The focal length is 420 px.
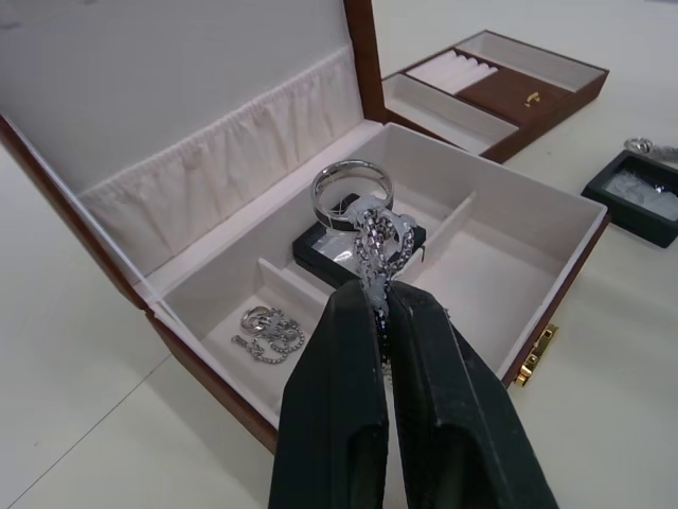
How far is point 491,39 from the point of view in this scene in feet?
1.603

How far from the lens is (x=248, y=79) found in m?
0.249

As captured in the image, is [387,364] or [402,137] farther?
[402,137]

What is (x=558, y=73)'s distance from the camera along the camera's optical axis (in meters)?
0.440

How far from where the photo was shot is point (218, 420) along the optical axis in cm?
23.8

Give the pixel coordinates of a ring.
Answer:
(354, 188)

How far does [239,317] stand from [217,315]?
0.016 m

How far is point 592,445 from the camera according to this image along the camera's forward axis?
0.215 metres

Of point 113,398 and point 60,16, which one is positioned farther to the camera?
point 113,398

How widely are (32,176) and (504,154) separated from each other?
33.8cm

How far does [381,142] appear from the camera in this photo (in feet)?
1.048

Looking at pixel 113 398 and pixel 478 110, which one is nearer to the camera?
pixel 113 398

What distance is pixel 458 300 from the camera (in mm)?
269

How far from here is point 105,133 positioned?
0.658 feet

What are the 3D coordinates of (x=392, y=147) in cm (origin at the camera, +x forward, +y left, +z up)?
(32.7, -4.3, 8.3)

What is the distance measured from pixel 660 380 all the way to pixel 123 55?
331mm

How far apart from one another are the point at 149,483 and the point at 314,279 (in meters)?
0.150

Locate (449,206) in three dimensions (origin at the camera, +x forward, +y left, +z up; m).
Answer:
(0.321, -0.086, 0.037)
